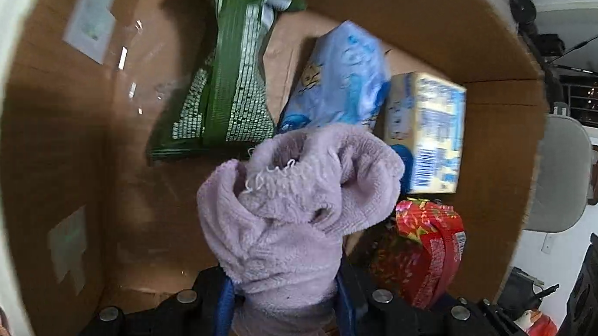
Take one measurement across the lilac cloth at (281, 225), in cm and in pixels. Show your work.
True size ≈ 5.6 cm
Edges: (198, 191), (342, 251)
Size in the image = √((342 − 198)² + (251 − 191)²) = 156 px
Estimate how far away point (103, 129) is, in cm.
13.4
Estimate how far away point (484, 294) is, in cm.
17.2
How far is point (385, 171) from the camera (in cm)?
8.2
